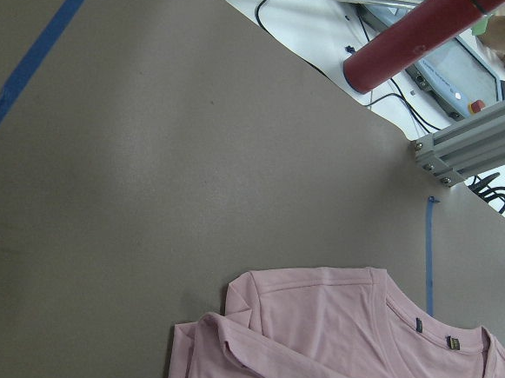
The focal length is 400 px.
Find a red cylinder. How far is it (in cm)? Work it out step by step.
Pixel: (409, 35)
Endpoints: (409, 11), (435, 48)
Size in the image = √((435 - 409)² + (48 - 11)²) = 45 px
Actual size ≈ 6.0 cm
Distance = focal length · actual size / size in the image = 400 · 6.0 / 45 = 53.3 cm
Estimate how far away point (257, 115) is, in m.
0.350
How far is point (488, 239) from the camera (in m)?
0.503
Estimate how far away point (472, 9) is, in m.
0.495
